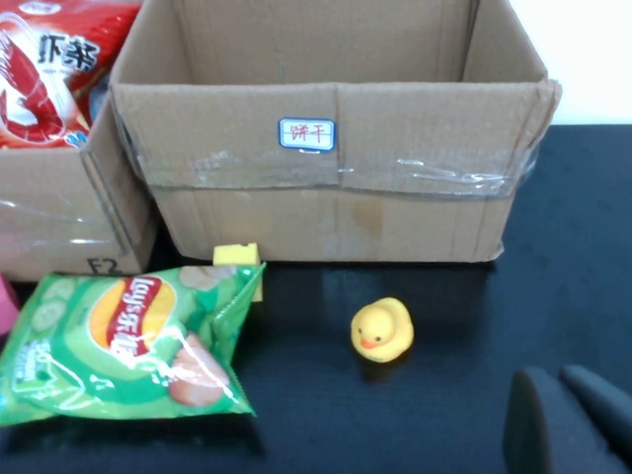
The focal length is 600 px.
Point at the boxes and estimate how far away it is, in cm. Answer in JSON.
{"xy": [326, 212], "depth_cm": 47.5}
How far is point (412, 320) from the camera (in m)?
0.487
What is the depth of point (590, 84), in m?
0.628
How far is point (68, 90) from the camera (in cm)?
51.2
